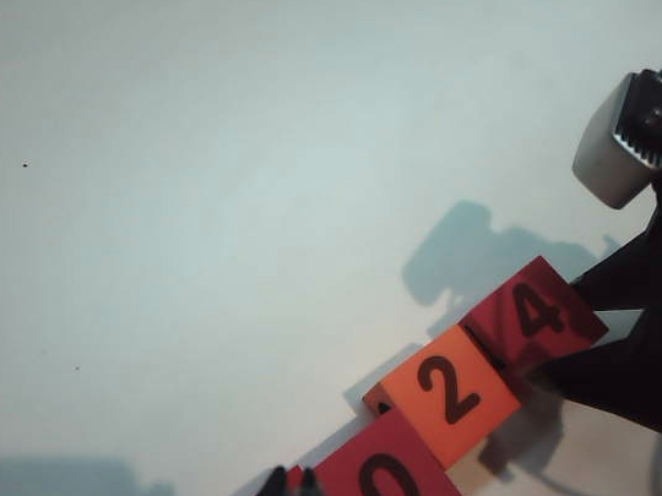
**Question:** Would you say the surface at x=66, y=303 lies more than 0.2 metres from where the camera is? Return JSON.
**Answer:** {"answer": true}

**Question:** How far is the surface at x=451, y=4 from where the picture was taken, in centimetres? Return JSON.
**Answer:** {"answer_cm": 44.0}

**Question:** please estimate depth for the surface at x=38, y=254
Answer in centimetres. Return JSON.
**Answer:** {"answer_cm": 32.2}

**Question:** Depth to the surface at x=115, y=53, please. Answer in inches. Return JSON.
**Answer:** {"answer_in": 15.2}

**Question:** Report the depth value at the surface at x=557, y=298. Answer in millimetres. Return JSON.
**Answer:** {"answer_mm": 288}

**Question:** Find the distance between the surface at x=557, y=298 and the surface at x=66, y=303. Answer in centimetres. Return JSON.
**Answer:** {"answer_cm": 26.5}

